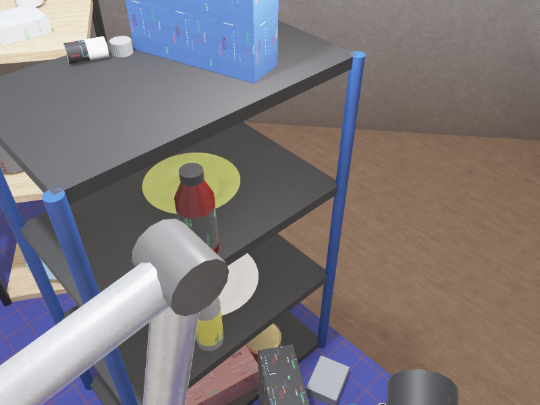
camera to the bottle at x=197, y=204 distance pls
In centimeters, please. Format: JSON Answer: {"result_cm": 63.0}
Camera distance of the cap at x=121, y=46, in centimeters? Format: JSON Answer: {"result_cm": 65.8}
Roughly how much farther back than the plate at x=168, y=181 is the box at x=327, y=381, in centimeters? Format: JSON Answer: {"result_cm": 21.4}
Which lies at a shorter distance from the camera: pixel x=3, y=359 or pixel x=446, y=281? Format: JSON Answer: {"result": "pixel x=3, y=359"}
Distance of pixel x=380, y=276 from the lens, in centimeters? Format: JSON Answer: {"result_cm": 247.6}
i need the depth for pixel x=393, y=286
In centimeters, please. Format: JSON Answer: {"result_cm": 242.9}
